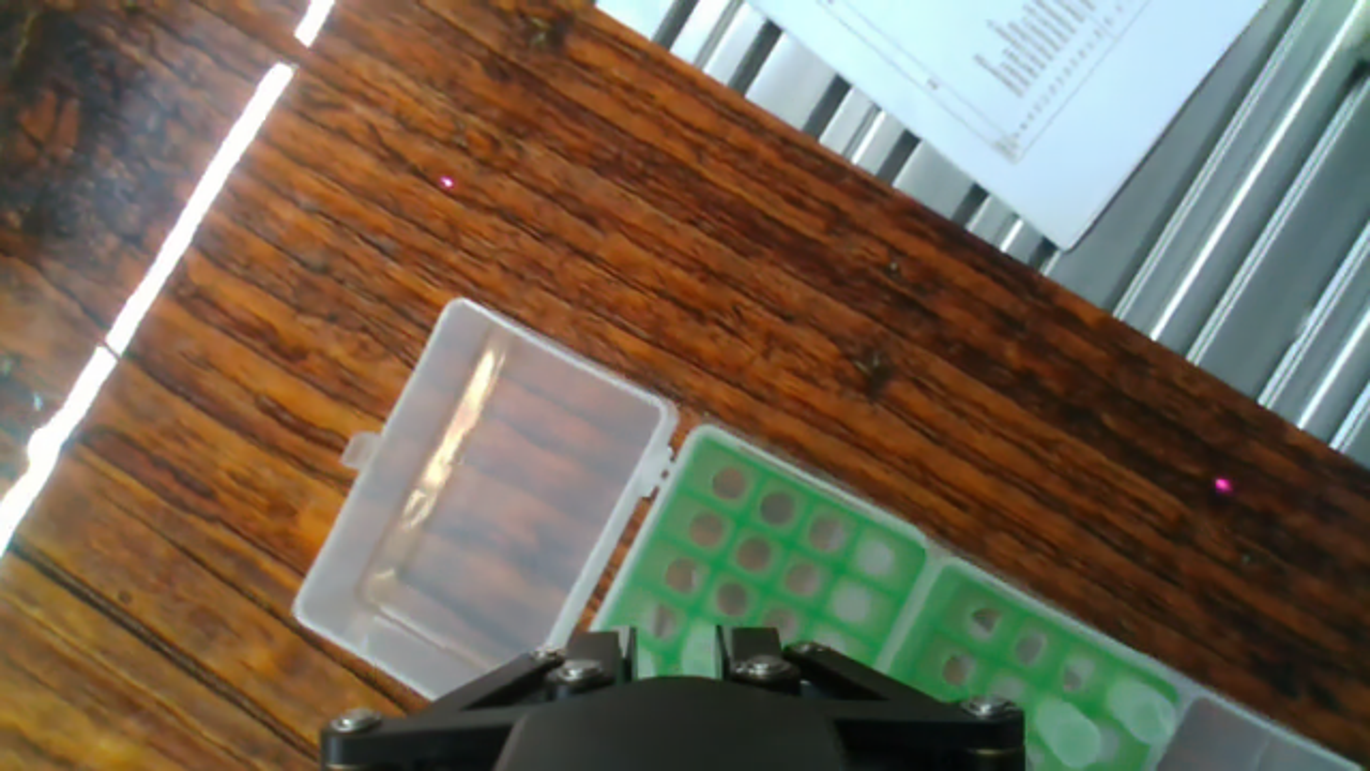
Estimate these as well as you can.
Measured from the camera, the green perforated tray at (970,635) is 0.311 metres away.
